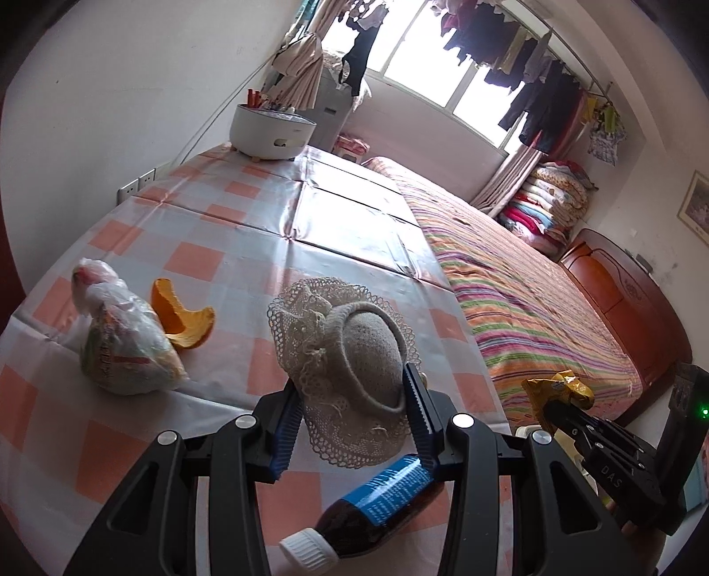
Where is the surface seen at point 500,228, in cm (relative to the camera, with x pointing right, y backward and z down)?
(93.8, -151.8, -46.6)

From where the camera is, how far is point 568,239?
206.1 cm

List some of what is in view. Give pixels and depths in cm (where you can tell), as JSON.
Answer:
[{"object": "tablecloth", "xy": [355, 222], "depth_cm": 49.7}, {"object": "window", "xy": [426, 84]}]

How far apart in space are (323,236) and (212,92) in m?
0.810

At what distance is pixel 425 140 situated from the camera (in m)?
2.293

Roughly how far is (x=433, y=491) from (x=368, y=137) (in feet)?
8.875

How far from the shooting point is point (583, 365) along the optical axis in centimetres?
55.5

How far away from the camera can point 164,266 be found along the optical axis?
22.7 centimetres

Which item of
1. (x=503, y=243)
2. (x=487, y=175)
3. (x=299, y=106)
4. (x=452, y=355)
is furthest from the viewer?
(x=487, y=175)

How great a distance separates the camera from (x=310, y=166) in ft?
2.167

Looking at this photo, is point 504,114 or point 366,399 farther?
point 504,114

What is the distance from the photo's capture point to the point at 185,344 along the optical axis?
0.169 meters

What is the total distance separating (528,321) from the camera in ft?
1.724

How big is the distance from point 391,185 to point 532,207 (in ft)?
7.175

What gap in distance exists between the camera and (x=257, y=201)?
1.319 feet

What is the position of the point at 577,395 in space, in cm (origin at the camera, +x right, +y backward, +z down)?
(18.3, -15.7, 7.7)

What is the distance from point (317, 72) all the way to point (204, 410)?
1.788 meters

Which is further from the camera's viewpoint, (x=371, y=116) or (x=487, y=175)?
(x=487, y=175)
